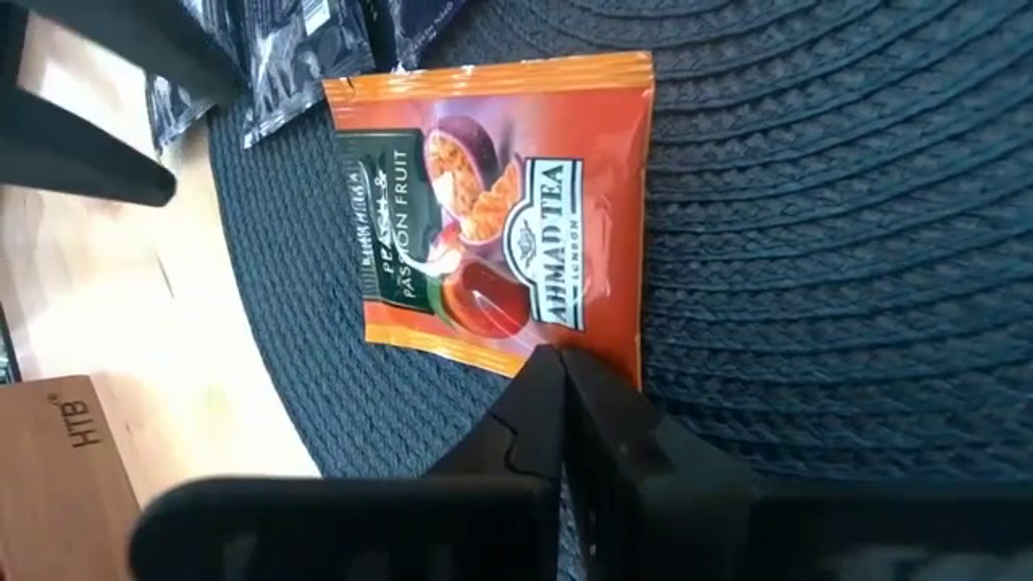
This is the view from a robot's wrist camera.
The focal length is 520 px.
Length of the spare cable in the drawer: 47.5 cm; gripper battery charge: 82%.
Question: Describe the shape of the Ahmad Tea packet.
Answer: It is flat and roughly square.

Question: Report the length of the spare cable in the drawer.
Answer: The spare cable in the drawer is 47.5 cm long.

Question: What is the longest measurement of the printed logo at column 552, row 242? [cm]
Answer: 3.1

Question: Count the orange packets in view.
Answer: There is one orange packet.

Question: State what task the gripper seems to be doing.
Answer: It seems to be reaching for or handling a tea packet on the woven mat.

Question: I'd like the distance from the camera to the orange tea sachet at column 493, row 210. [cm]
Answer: 10.3

